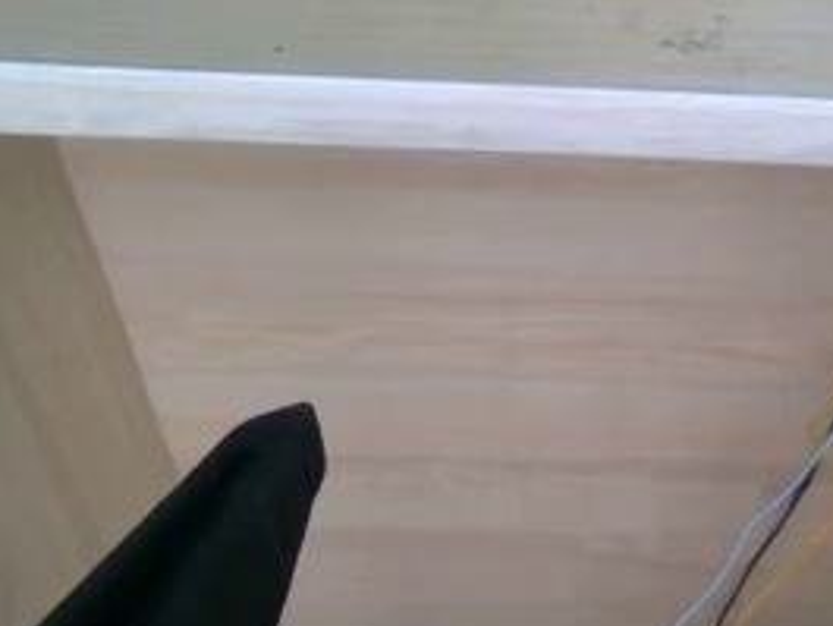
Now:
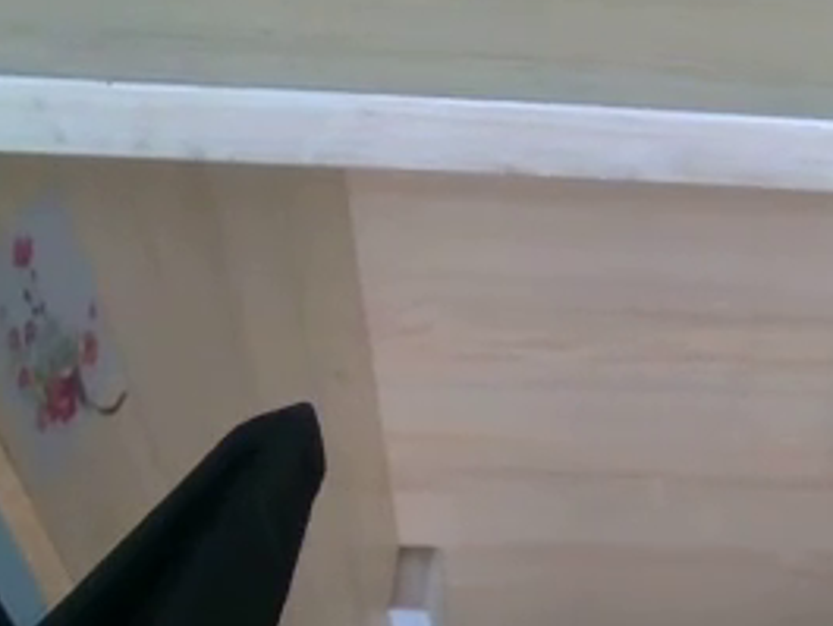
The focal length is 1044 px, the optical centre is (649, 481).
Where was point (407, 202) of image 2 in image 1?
[121, 188]
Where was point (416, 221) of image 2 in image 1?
[135, 206]
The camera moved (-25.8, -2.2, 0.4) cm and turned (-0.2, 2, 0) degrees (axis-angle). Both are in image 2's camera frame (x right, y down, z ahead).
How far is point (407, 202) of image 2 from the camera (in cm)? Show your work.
Match in image 1: (121, 188)
Lens distortion: small
Without the rotation = (121, 188) rotated by (0.2, -2, 0) degrees = (74, 179)
Parallax in x = 74 - 407 = -333 px
Pixels from centre = 74 - 649 = -575 px
Depth = (focal length * move right - pixels from centre * move ahead) / parallax = (1044 * (-25.8) - (-575) * 0.4) / (-333) = (-26935.2 - (-230)) / (-333) = -26705.2 / (-333) = 80.2 cm
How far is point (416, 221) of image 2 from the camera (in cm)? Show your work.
Match in image 1: (135, 206)
Lens distortion: small
Without the rotation = (135, 206) rotated by (0.2, -2, 0) degrees = (88, 197)
Parallax in x = 88 - 416 = -328 px
Pixels from centre = 88 - 649 = -561 px
Depth = (focal length * move right - pixels from centre * move ahead) / parallax = (1044 * (-25.8) - (-561) * 0.4) / (-328) = (-26935.2 - (-224.4)) / (-328) = -26710.8 / (-328) = 81.4 cm
